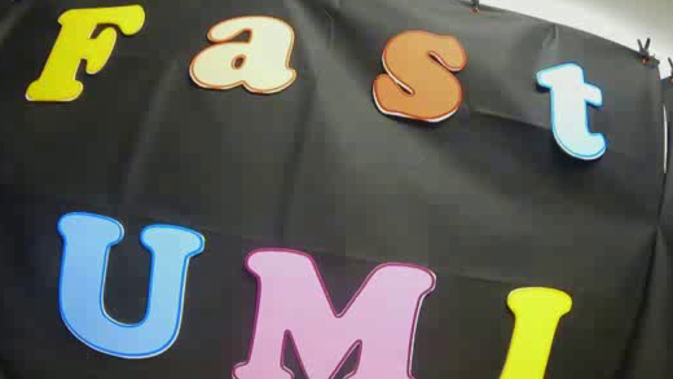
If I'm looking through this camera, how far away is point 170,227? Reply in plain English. Approximately 0.764 metres.
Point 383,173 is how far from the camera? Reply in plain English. About 0.803 metres from the camera.
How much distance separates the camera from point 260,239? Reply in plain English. Depth: 0.768 metres.
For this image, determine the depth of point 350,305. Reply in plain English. 0.743 metres, roughly.
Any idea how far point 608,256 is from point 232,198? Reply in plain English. About 0.807 metres apart.
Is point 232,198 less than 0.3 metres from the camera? nope
